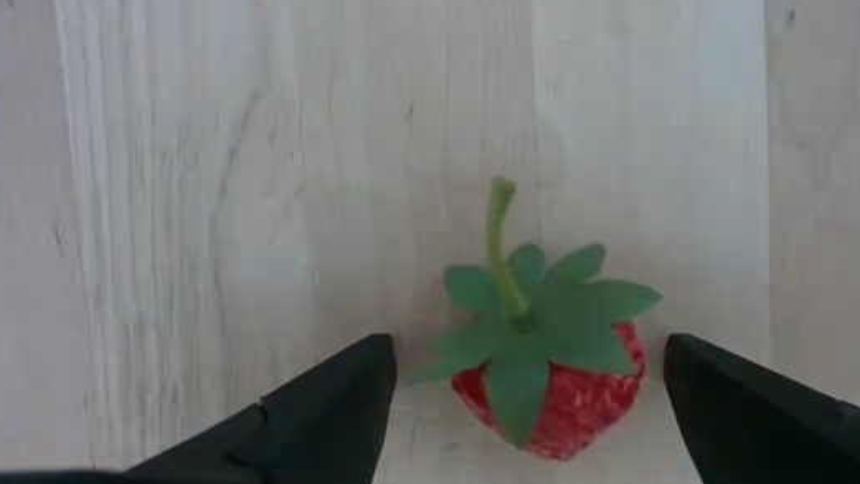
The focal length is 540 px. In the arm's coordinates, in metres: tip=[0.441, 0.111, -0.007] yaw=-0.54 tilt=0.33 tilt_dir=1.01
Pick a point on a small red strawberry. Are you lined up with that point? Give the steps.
Small red strawberry: at (548, 387)
Spot straight below the gripper: (532, 362)
Error right in the image ≈ 0.000 m
Error up in the image ≈ 0.002 m
Image right, in the arm's axes = (cos(yaw), sin(yaw)) = (cos(-0.54), sin(-0.54)) = (0.858, -0.514)
Image up, in the arm's axes = (-sin(yaw), cos(yaw)) = (0.514, 0.858)
Move = error right * image right + error up * image up = 0.000 * (0.858, -0.514) + 0.002 * (0.514, 0.858) = (0.001, 0.002) m
Goal = tip + move = (0.441, 0.111) + (0.001, 0.002) = (0.442, 0.113) m
Length of the move = sqrt(0.001^2 + 0.002^2) = 0.002 m
Lined up (within 0.02 m)? 0.002 < 0.02, so yes
